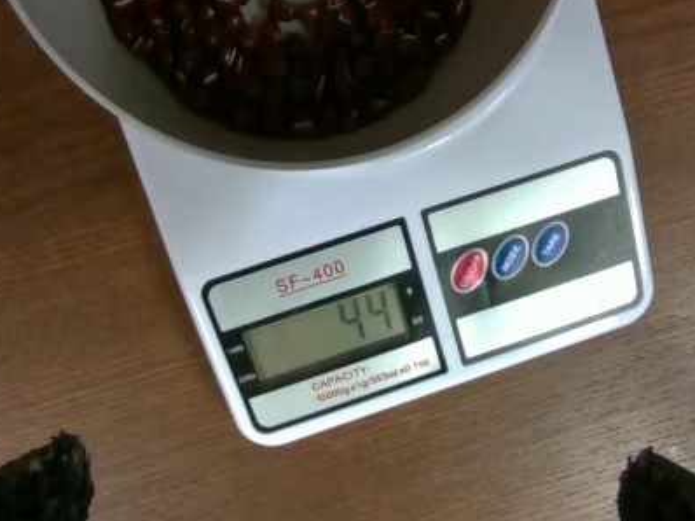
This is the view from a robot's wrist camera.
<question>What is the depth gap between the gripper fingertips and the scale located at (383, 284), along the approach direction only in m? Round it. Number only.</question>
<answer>0.10</answer>
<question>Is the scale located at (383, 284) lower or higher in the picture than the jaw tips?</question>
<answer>higher</answer>
